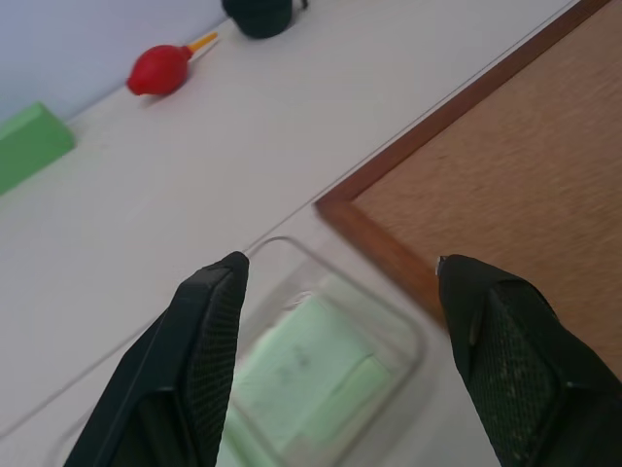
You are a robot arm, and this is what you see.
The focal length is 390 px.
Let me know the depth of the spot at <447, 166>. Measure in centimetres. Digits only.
24.4
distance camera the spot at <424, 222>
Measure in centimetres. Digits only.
22.5
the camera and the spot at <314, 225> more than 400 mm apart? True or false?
false
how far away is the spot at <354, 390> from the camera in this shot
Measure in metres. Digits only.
0.181
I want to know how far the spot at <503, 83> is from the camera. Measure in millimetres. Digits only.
271
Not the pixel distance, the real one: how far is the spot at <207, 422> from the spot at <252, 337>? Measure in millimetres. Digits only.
147
